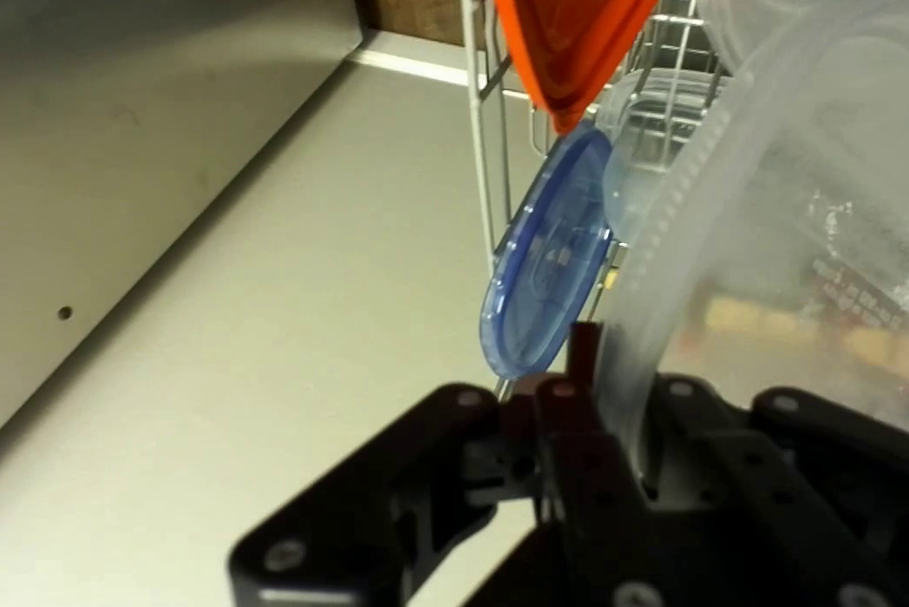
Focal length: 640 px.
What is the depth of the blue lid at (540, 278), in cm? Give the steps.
Physical size ≈ 16.9 cm
Edge pixels: (498, 373), (605, 136)
Size in pixels = √((605 - 498)² + (373 - 136)²) = 260 px
Distance = focal length · physical size / size in pixels = 640 · 16.9 / 260 = 41.6 cm
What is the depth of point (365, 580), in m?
0.086
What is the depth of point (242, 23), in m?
0.843
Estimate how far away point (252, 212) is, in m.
0.894
